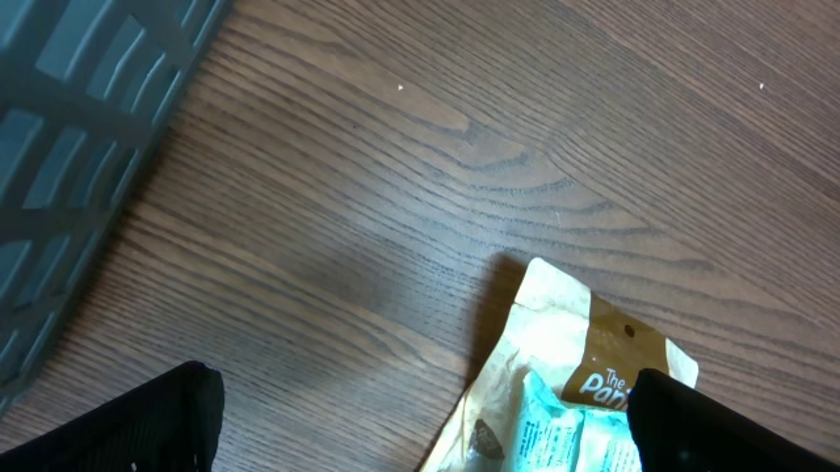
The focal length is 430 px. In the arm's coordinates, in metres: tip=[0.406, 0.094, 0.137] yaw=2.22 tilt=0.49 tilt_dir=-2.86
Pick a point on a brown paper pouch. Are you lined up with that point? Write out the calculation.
Brown paper pouch: at (576, 333)
Going straight down, the gripper lands at: (369, 295)
Offset right in the picture ≈ 0.104 m
Offset up in the picture ≈ -0.016 m
Picture right, in the arm's axes = (cos(yaw), sin(yaw)) = (cos(2.22), sin(2.22)) = (-0.605, 0.797)
Picture up, in the arm's axes = (-sin(yaw), cos(yaw)) = (-0.797, -0.605)
Move = offset right · picture right + offset up · picture up = 0.104 · (-0.605, 0.797) + (-0.016) · (-0.797, -0.605) = (-0.050, 0.093) m
Target = tip + move = (0.406, 0.094) + (-0.050, 0.093) = (0.356, 0.187) m
Distance to move = √((-0.050)² + 0.093²) = 0.106 m
Lined up (within 0.02 m)? 0.106 ≥ 0.02, so no
